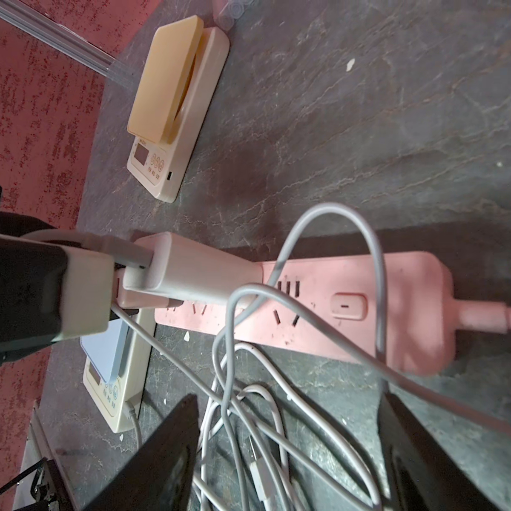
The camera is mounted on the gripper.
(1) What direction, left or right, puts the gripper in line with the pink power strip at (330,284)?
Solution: Right, no doubt.
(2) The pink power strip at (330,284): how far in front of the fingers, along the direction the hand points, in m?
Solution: That'd be 0.054 metres.
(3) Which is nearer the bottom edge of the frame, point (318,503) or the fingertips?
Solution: Point (318,503) is nearer the bottom of the frame than the fingertips.
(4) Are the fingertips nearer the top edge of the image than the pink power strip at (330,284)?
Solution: No.
